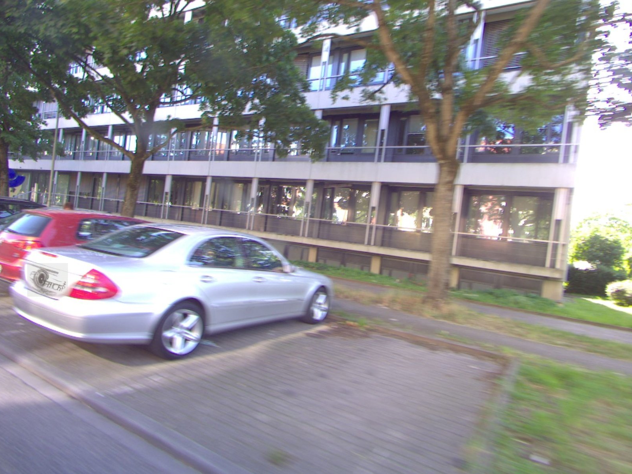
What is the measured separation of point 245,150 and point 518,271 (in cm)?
1573

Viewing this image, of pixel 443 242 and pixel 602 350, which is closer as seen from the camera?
pixel 602 350

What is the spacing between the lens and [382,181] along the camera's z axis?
18.1 meters

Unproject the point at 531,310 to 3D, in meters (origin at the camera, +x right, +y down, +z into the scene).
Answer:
(5.85, 1.92, 10.45)

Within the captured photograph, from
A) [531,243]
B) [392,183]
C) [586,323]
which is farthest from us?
[392,183]

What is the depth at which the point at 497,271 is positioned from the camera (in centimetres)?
1624

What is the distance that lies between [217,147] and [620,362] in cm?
2402

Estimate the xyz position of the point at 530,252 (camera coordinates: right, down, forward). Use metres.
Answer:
(8.80, 0.64, 15.86)

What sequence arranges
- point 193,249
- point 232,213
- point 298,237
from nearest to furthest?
point 193,249
point 298,237
point 232,213

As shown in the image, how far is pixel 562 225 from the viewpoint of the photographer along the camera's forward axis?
14.3 meters

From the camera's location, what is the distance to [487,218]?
56.3 ft

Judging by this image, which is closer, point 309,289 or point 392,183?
point 309,289

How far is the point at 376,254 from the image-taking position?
1891 centimetres

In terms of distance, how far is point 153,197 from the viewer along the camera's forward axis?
2911cm

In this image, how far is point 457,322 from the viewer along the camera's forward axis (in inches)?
300

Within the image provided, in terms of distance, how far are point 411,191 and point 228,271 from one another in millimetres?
15787

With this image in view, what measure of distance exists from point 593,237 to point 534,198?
1302 cm

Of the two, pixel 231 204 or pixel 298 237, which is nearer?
pixel 298 237

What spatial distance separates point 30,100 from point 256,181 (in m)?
10.5

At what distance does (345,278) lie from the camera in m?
13.3

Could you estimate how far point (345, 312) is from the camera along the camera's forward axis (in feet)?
24.4

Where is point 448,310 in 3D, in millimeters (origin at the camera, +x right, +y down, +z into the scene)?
(2765, 1481, 8063)

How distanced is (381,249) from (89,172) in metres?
28.1
